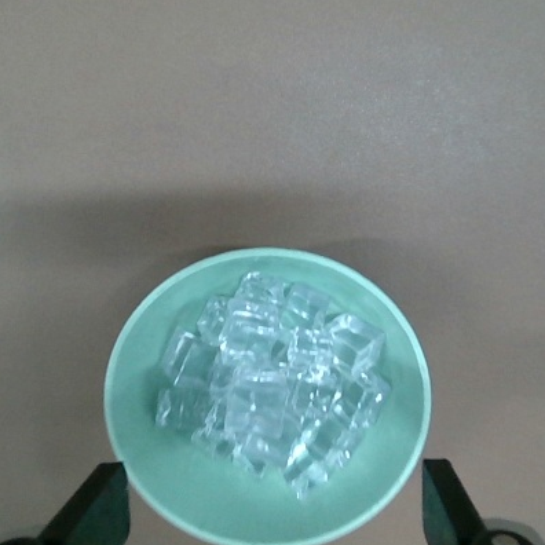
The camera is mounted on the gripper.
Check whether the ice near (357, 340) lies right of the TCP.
Yes

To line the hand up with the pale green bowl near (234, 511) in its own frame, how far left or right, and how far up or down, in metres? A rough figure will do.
0.02 metres to the left, 0.06 metres down

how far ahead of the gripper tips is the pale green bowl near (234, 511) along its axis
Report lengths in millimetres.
76 millimetres

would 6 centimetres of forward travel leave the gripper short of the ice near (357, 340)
Yes

